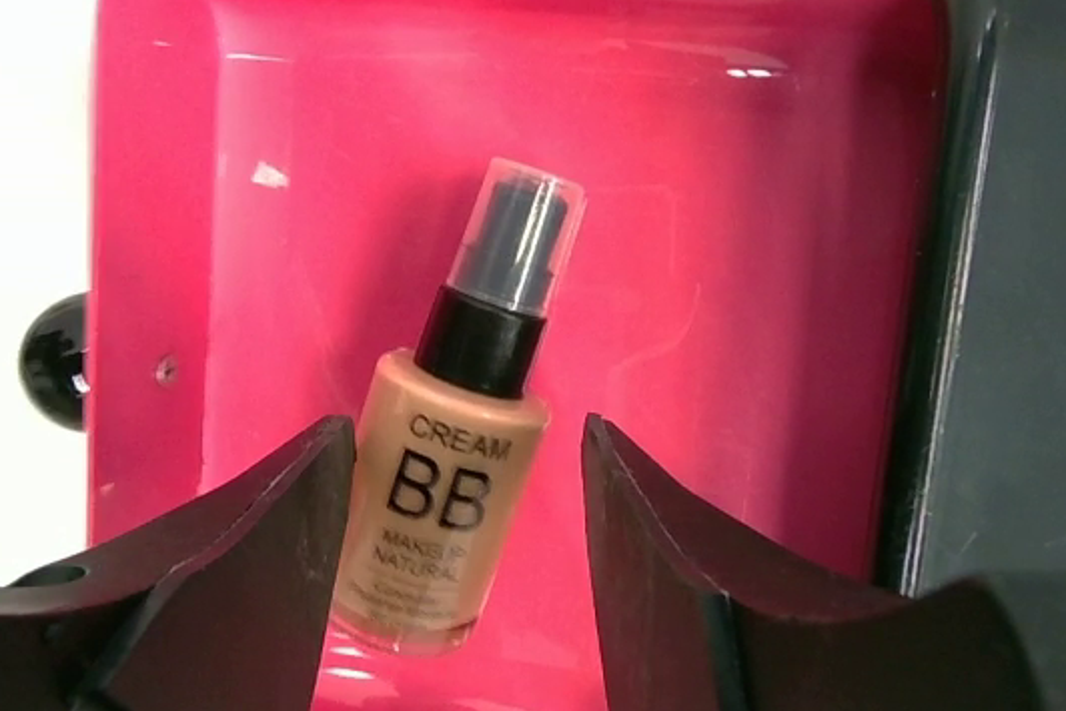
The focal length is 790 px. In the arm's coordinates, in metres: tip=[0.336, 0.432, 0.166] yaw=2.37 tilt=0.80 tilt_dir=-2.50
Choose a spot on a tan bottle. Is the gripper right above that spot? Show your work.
Tan bottle: at (453, 505)
Where the gripper would land: (466, 433)
Gap right in the image: about -0.003 m
Gap up in the image: about -0.013 m
Image right, in the arm's axes = (cos(yaw), sin(yaw)) = (cos(2.37), sin(2.37)) = (-0.717, 0.697)
Image up, in the arm's axes = (-sin(yaw), cos(yaw)) = (-0.697, -0.717)
Move = gap right * image right + gap up * image up = -0.003 * (-0.717, 0.697) + (-0.013) * (-0.697, -0.717) = (0.011, 0.007) m
New position = tip + move = (0.336, 0.432) + (0.011, 0.007) = (0.347, 0.439) m
Length of the move = sqrt(0.011^2 + 0.007^2) = 0.013 m
Lined up (within 0.02 m)? 0.013 < 0.02, so yes
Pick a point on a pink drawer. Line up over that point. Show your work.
Pink drawer: at (740, 355)
Where the gripper would land: (466, 433)
Gap right in the image: about 0.060 m
Gap up in the image: about 0.013 m
Image right, in the arm's axes = (cos(yaw), sin(yaw)) = (cos(2.37), sin(2.37)) = (-0.717, 0.697)
Image up, in the arm's axes = (-sin(yaw), cos(yaw)) = (-0.697, -0.717)
Move = gap right * image right + gap up * image up = 0.060 * (-0.717, 0.697) + 0.013 * (-0.697, -0.717) = (-0.052, 0.032) m
New position = tip + move = (0.336, 0.432) + (-0.052, 0.032) = (0.284, 0.464) m
Length of the move = sqrt((-0.052)^2 + 0.032^2) = 0.061 m
Already lined up (within 0.02 m)? 0.061 >= 0.02, so no
